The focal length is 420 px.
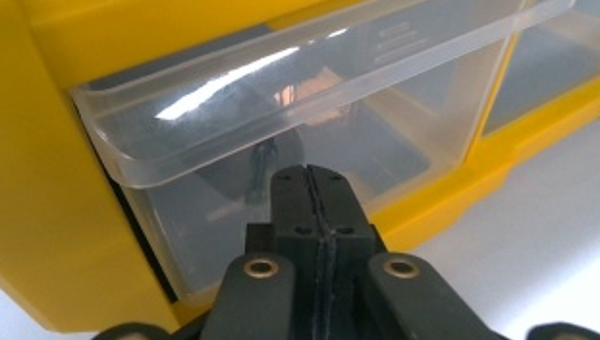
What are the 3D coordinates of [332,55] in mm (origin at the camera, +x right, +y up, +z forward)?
(6, 23, 87)

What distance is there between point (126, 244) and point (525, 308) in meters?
0.138

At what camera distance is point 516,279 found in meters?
0.160

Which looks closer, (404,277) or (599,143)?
(404,277)

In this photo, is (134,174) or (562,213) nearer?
(134,174)

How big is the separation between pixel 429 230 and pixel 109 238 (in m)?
0.122

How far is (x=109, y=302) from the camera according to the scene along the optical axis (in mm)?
86

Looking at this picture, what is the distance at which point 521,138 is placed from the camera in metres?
0.177

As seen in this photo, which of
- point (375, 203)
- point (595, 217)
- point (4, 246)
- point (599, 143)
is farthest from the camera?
point (599, 143)

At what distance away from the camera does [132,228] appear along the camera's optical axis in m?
0.080

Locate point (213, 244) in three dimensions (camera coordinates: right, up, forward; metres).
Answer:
(-0.020, -0.017, 0.096)

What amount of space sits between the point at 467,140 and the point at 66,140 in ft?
0.446

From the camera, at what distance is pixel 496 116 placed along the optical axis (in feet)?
0.571

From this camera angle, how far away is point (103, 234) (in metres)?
0.074

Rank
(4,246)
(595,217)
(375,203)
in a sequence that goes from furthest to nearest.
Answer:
(595,217) → (375,203) → (4,246)

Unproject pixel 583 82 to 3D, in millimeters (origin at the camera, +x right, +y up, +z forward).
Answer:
(127, 39, 200)

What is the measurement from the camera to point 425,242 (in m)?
0.169

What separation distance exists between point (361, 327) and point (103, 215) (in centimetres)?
5.1

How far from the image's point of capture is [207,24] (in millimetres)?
68

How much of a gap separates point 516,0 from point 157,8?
0.288ft

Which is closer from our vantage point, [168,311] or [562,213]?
[168,311]

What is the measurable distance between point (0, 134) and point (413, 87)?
0.103 m

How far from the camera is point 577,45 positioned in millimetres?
178
